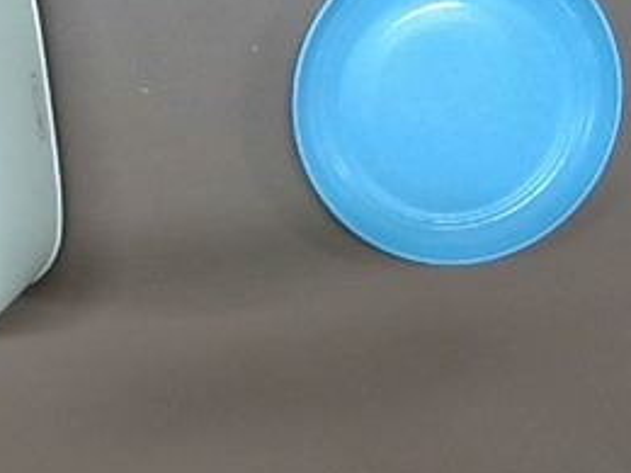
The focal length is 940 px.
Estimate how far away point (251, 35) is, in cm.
57.6
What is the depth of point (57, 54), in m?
0.577
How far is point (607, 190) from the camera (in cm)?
60.4
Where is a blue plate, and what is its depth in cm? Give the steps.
Position in the image: (459, 83)
Endpoints: (294, 98), (620, 98)
Apparent size = 620 - 294 = 326 px
Physical size: about 19.7 cm
Distance = focal length * physical size / apparent size = 940 * 19.7 / 326 = 56.8 cm
